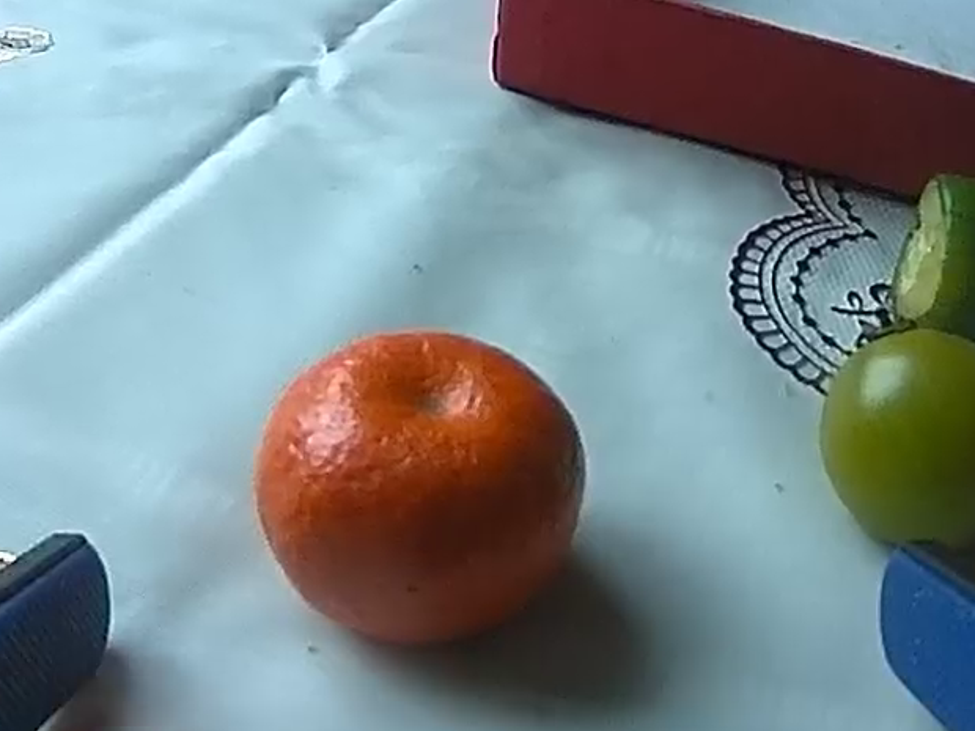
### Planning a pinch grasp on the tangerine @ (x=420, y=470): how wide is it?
About 1.7 inches.

